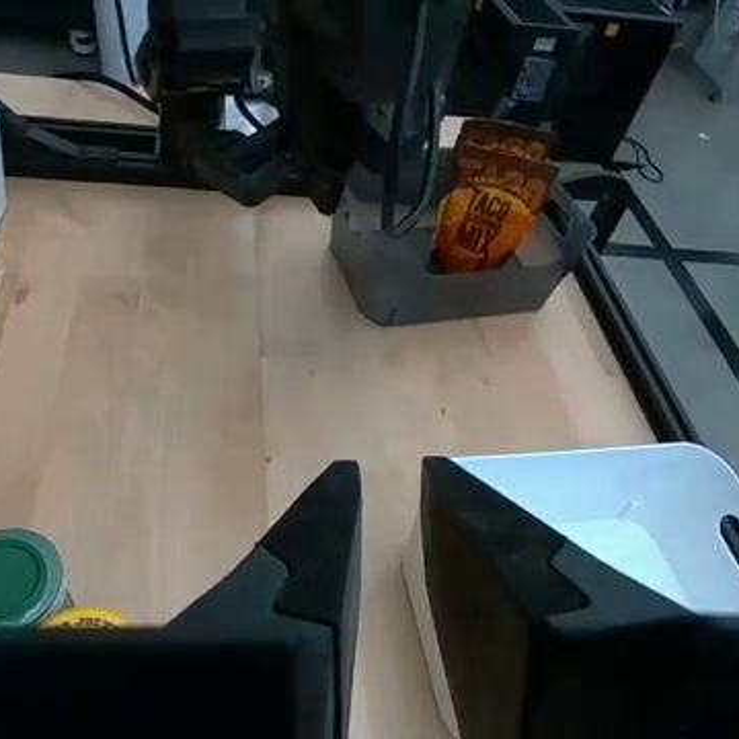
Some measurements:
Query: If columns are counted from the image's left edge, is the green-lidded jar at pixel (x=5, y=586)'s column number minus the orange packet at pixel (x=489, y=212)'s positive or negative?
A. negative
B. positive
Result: A.
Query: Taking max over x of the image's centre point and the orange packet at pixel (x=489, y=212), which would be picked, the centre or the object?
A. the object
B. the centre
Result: A.
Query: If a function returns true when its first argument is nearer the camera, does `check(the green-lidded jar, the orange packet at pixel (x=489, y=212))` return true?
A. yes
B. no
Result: A.
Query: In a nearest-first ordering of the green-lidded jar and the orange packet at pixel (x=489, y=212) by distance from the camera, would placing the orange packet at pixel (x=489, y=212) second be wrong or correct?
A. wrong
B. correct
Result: B.
